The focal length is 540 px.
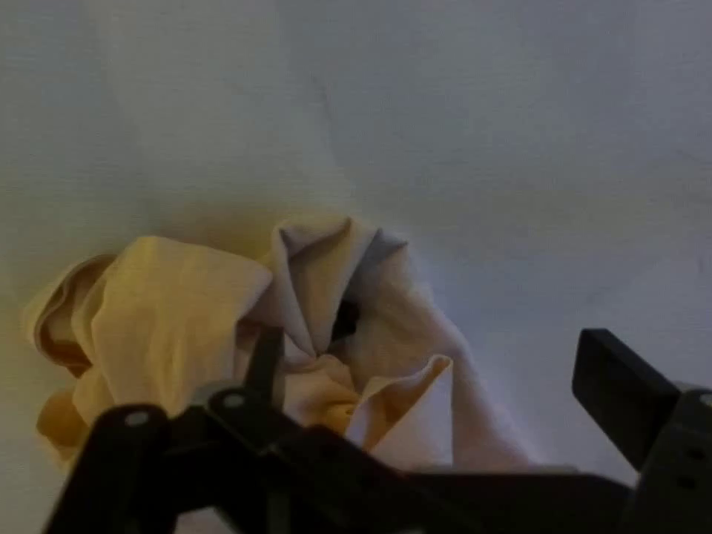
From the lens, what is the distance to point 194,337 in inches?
8.19

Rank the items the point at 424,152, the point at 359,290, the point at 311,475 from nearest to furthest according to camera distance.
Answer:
the point at 311,475 → the point at 424,152 → the point at 359,290

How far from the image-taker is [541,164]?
0.21m

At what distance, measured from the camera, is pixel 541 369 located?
0.818 feet

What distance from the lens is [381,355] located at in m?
0.26

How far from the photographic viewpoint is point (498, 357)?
252mm

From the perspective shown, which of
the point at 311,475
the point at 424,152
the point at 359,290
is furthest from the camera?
the point at 359,290

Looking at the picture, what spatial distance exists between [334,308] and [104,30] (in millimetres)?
155

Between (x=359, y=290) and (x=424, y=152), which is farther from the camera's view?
(x=359, y=290)

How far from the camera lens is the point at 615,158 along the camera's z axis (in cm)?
20.0

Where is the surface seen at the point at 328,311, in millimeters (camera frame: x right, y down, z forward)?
(-12, 19, 232)

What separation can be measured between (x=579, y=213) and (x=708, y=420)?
0.396ft

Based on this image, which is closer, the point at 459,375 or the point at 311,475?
the point at 311,475

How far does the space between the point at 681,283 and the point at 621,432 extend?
0.11m

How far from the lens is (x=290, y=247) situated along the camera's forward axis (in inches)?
9.12

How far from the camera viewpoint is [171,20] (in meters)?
0.22

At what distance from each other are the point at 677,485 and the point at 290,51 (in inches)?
7.47

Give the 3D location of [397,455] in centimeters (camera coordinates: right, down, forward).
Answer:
(1.5, 7.0, 20.2)

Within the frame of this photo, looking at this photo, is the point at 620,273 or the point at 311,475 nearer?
the point at 311,475

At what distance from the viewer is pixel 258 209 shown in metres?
0.25

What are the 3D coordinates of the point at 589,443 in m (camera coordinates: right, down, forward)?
(0.110, 0.083, 0.261)

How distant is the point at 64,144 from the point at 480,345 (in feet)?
0.73

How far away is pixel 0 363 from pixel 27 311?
13.7cm
